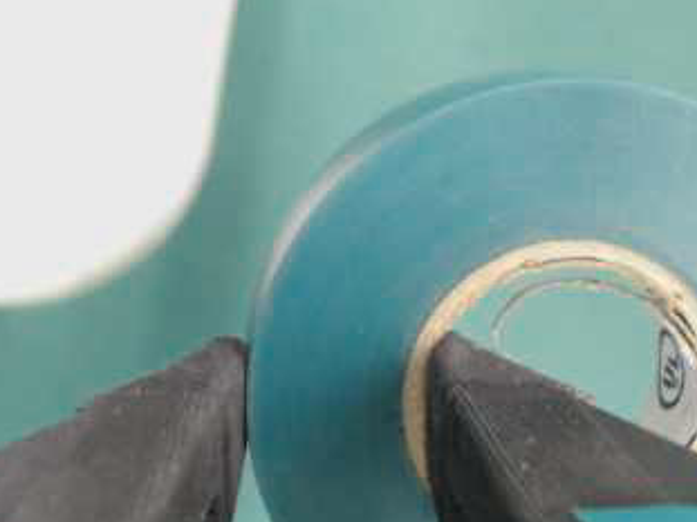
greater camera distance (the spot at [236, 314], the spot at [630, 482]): the spot at [236, 314]
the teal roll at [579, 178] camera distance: 14.1 cm
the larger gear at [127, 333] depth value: not visible
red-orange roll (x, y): red-orange roll not visible
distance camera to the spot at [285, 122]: 26.2 cm
